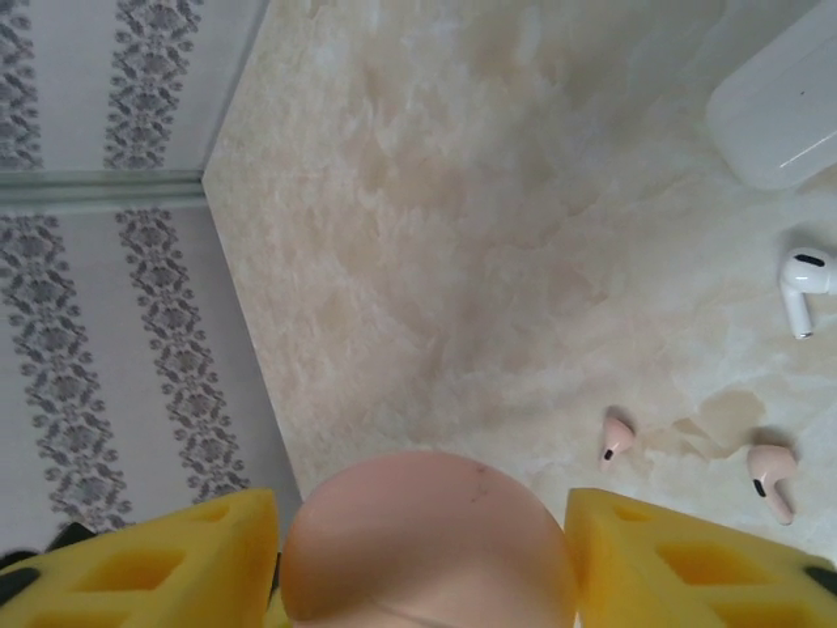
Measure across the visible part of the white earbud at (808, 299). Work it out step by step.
True size: about 3.3 cm
Opposite edges: (808, 247), (808, 336)
Apparent size = 336 - 247 = 89 px
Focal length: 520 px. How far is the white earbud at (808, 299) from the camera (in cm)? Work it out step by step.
Depth = focal length * true size / apparent size = 520 * 3.3 / 89 = 19.3 cm
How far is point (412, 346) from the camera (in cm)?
38.2
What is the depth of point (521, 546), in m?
0.080
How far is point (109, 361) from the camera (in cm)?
61.9
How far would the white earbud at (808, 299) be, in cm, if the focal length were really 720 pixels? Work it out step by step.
Depth = focal length * true size / apparent size = 720 * 3.3 / 89 = 26.7 cm
